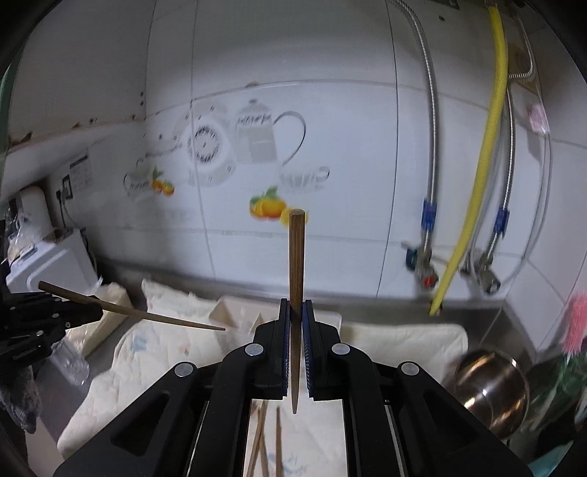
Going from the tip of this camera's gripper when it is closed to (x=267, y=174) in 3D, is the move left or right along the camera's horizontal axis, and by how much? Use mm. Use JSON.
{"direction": "left", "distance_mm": 41}

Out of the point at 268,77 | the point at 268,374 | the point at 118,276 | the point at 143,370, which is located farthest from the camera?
the point at 118,276

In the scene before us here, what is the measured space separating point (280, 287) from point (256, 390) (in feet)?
1.209

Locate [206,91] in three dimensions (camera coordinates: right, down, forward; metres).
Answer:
(-0.144, -0.263, 0.289)

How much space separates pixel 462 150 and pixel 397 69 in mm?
153

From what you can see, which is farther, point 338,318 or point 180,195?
point 180,195

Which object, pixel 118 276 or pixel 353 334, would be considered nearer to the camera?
pixel 353 334

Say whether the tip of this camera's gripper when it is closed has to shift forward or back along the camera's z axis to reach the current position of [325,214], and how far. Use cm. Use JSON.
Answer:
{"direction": "forward", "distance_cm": 22.1}

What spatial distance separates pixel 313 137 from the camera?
0.981 feet

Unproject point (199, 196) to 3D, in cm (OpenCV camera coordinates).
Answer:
(-17.2, -9.8, 38.3)

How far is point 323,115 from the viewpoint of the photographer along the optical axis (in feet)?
0.917

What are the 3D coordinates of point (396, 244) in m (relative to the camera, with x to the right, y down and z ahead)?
(0.170, -0.007, 0.345)

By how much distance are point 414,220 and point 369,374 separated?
1.043 ft

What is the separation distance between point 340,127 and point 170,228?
38.4 cm

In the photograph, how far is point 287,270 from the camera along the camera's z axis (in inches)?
16.31

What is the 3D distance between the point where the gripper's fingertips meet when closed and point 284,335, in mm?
39

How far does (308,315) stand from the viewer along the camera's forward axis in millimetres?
106

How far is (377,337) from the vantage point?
38.9cm

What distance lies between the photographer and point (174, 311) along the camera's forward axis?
1.570ft

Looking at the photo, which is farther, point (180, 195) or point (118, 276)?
point (118, 276)

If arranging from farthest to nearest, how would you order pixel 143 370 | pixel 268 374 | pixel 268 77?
pixel 143 370
pixel 268 77
pixel 268 374

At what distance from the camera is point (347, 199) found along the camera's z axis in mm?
331

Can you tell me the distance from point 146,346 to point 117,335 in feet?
0.439

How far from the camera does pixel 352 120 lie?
0.275 m

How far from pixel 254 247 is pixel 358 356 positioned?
351 millimetres

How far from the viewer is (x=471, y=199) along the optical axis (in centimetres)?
24.7

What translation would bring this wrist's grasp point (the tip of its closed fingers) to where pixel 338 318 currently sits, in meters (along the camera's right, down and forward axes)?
(0.065, 0.064, 0.187)
